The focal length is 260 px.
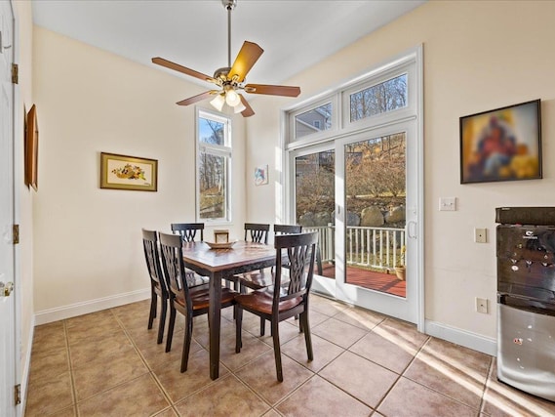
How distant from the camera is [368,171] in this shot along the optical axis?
304 cm

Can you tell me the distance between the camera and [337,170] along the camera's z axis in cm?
329

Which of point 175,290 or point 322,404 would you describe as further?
point 175,290

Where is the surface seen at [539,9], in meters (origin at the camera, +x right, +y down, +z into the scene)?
(1.86, -1.41, 1.90)

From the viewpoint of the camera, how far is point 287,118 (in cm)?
395

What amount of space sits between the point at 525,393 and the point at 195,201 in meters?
3.74

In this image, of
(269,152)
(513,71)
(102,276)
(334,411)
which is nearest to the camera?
(334,411)

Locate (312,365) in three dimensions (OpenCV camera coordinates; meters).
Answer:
(0.26, 1.16, 1.96)

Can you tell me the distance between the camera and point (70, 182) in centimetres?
282

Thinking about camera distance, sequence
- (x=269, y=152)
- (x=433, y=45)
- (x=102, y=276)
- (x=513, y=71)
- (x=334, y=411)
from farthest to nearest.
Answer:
(x=269, y=152) > (x=102, y=276) > (x=433, y=45) > (x=513, y=71) > (x=334, y=411)

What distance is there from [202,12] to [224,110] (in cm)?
178

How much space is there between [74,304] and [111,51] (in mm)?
2921

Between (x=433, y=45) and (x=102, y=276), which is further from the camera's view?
(x=102, y=276)

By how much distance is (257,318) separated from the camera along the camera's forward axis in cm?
277

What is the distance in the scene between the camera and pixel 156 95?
3.49 m

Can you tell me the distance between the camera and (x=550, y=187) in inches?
73.0

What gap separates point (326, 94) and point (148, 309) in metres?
3.37

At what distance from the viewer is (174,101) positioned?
3669mm

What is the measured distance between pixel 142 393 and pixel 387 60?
138 inches

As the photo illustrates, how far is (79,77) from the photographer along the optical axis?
9.48 ft

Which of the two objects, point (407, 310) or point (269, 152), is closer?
point (407, 310)

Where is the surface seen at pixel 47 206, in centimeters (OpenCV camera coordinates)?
(-236, -2, 267)

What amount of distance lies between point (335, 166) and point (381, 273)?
141 cm
